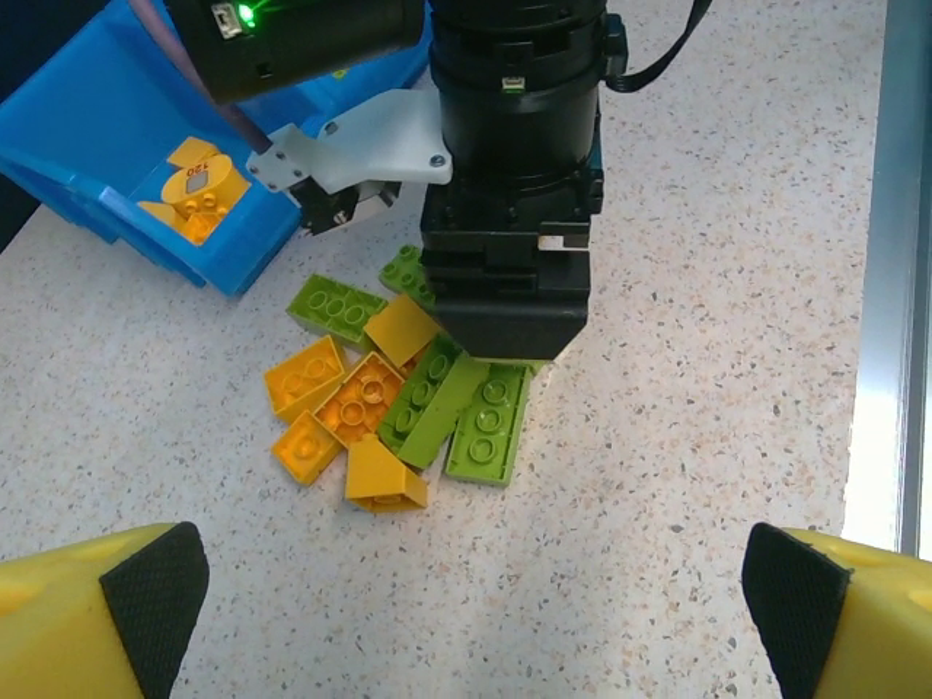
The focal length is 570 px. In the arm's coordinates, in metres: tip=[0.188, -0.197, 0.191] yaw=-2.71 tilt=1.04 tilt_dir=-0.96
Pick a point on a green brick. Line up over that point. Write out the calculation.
Green brick: pixel (484, 450)
Spot straight below the gripper: (597, 638)
Gap right in the picture ~ -0.046 m
Gap up in the picture ~ 0.086 m
Picture right, in the arm's axes = (cos(yaw), sin(yaw)) = (cos(-2.71), sin(-2.71)) = (-0.908, -0.418)
Picture up, in the arm's axes = (-sin(yaw), cos(yaw)) = (0.418, -0.908)
Move = gap right * picture right + gap up * picture up = -0.046 * (-0.908, -0.418) + 0.086 * (0.418, -0.908) = (0.078, -0.059) m
Goal = tip + move = (0.188, -0.197) + (0.078, -0.059) = (0.266, -0.256) m
Length of the move = sqrt(0.078**2 + (-0.059)**2) = 0.098 m
Lined up before moving (within 0.02 m)? 0.098 >= 0.02, so no
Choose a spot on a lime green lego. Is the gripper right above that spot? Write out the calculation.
Lime green lego: pixel (418, 423)
Spot straight below the gripper: (597, 638)
Gap right in the picture ~ -0.073 m
Gap up in the picture ~ 0.094 m
Picture right, in the arm's axes = (cos(yaw), sin(yaw)) = (cos(-2.71), sin(-2.71)) = (-0.908, -0.418)
Picture up, in the arm's axes = (-sin(yaw), cos(yaw)) = (0.418, -0.908)
Move = gap right * picture right + gap up * picture up = -0.073 * (-0.908, -0.418) + 0.094 * (0.418, -0.908) = (0.106, -0.055) m
Goal = tip + move = (0.188, -0.197) + (0.106, -0.055) = (0.294, -0.252) m
Length of the move = sqrt(0.106**2 + (-0.055)**2) = 0.119 m
Lined up (within 0.02 m)? 0.119 >= 0.02, so no
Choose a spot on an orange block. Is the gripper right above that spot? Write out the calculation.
Orange block: pixel (354, 411)
Spot straight below the gripper: (597, 638)
Gap right in the picture ~ -0.116 m
Gap up in the picture ~ 0.111 m
Picture right, in the arm's axes = (cos(yaw), sin(yaw)) = (cos(-2.71), sin(-2.71)) = (-0.908, -0.418)
Picture up, in the arm's axes = (-sin(yaw), cos(yaw)) = (0.418, -0.908)
Move = gap right * picture right + gap up * picture up = -0.116 * (-0.908, -0.418) + 0.111 * (0.418, -0.908) = (0.152, -0.052) m
Goal = tip + move = (0.188, -0.197) + (0.152, -0.052) = (0.340, -0.249) m
Length of the move = sqrt(0.152**2 + (-0.052)**2) = 0.161 m
Lined up (within 0.02 m)? 0.161 >= 0.02, so no
